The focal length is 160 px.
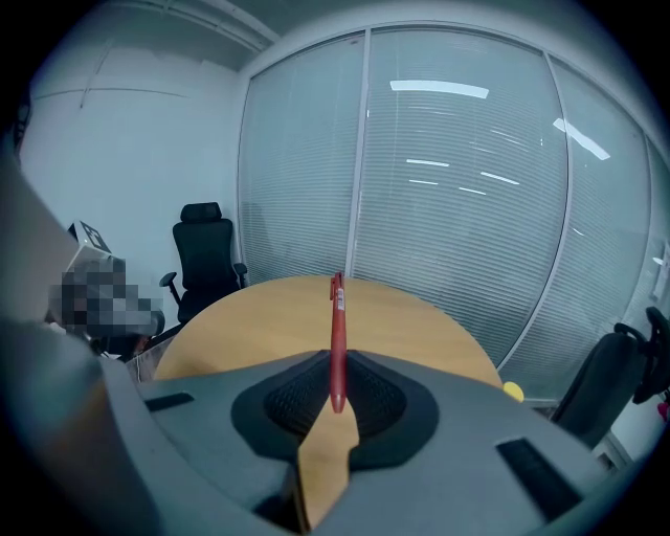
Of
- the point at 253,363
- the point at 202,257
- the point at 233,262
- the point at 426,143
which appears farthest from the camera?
the point at 233,262

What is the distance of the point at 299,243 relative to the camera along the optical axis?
1.021 meters

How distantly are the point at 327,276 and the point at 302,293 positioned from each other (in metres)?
0.235

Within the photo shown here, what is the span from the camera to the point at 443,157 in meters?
0.530

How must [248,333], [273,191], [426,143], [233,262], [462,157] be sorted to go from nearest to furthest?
[248,333] → [462,157] → [426,143] → [273,191] → [233,262]

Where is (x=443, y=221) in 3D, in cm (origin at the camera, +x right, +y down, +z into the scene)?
(48.8, -23.7, 62.4)

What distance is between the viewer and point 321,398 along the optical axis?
0.294ft

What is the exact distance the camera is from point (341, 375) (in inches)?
4.05

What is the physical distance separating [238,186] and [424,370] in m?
1.594

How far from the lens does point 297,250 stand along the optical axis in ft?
3.443

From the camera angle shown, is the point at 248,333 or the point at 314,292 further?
the point at 314,292

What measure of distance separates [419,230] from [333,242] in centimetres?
47.1

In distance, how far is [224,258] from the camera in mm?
1211

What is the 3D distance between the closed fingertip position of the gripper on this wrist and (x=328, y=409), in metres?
0.260

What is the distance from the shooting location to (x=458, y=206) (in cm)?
57.3

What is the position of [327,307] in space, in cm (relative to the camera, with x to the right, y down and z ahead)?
(-3.8, 13.2, 59.6)

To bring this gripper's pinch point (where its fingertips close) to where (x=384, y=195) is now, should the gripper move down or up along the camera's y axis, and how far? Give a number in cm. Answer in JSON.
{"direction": "up", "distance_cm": 43.6}

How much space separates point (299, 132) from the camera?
765mm

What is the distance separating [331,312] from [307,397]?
496 millimetres

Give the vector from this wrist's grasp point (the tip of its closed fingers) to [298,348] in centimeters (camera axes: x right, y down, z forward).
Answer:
(-9.6, 15.1, 29.1)

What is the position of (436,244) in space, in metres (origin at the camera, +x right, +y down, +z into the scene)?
(0.471, -0.136, 0.672)

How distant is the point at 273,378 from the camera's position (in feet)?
0.214

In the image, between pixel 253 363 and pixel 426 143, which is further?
pixel 426 143

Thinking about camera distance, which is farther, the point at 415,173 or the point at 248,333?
the point at 415,173

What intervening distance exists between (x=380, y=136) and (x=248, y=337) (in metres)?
0.998

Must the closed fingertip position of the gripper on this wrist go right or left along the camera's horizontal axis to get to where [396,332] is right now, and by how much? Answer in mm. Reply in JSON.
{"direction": "right", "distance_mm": 203}

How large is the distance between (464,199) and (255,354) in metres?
0.962
